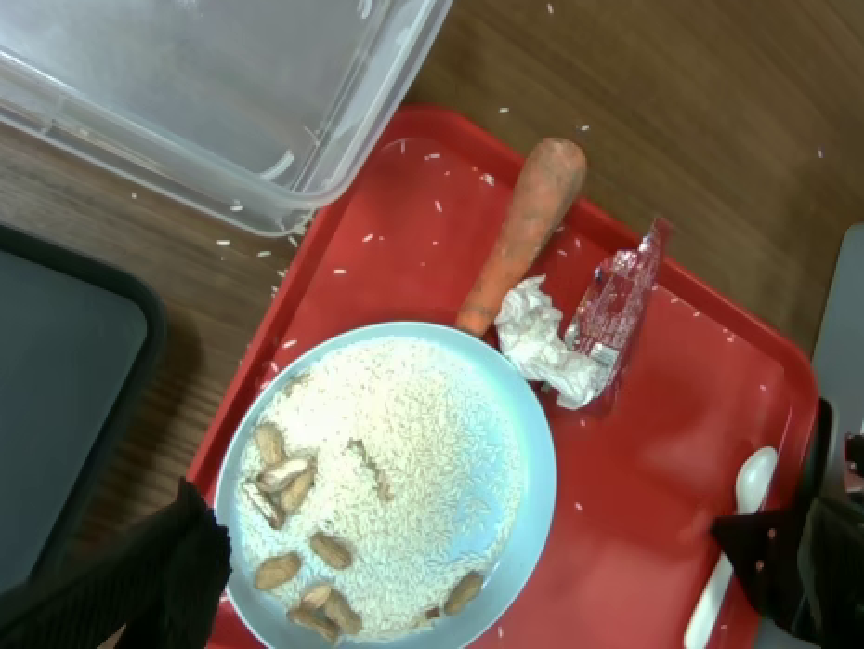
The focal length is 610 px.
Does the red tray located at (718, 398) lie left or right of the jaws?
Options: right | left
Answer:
right
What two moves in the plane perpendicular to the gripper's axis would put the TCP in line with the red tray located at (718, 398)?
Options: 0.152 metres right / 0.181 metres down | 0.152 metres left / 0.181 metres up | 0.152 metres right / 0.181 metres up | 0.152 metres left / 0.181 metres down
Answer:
0.152 metres right / 0.181 metres down
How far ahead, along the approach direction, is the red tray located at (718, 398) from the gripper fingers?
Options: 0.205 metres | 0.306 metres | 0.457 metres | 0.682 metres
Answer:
0.306 metres
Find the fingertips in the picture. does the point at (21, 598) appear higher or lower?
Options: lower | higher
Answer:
lower
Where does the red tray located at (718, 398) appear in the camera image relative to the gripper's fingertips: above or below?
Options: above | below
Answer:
above
